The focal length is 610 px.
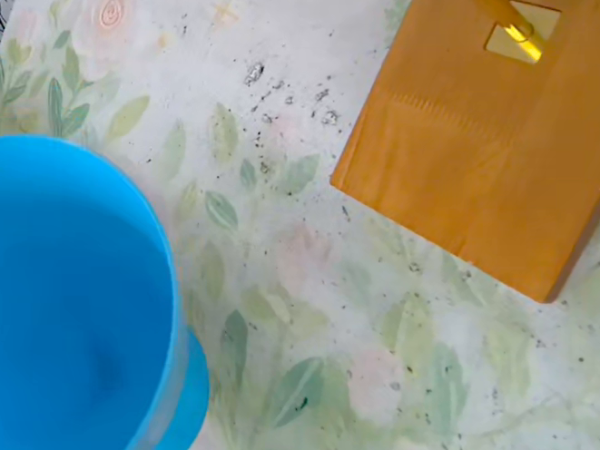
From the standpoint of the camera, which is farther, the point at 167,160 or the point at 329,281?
the point at 167,160

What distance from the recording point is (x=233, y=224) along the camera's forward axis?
1.433 feet

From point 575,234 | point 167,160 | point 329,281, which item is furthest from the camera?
point 167,160

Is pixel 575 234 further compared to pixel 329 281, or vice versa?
pixel 329 281

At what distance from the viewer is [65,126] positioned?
549mm

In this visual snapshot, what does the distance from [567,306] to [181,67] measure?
0.294 m

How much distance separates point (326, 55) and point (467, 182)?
0.125 meters

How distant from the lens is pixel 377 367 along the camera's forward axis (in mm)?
379

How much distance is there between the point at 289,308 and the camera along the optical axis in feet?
1.347

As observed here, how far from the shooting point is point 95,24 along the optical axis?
1.767 ft

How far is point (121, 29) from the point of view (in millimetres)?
518

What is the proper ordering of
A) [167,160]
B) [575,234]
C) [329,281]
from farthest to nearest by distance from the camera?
1. [167,160]
2. [329,281]
3. [575,234]

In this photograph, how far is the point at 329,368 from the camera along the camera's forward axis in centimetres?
39.5

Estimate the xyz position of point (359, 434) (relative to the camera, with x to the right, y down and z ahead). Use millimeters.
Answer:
(27, 109, 382)

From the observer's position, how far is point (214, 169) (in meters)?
0.450

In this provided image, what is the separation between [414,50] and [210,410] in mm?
256

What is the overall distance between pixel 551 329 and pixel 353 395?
10.9 centimetres

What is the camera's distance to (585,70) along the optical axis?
0.316m

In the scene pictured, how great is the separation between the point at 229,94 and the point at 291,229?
0.108m

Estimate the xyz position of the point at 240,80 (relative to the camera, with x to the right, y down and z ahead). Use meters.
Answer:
(-0.045, -0.098, 0.444)

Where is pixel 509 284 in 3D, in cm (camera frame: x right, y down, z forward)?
(9.1, 2.4, 32.7)

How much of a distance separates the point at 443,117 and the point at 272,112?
0.123 meters
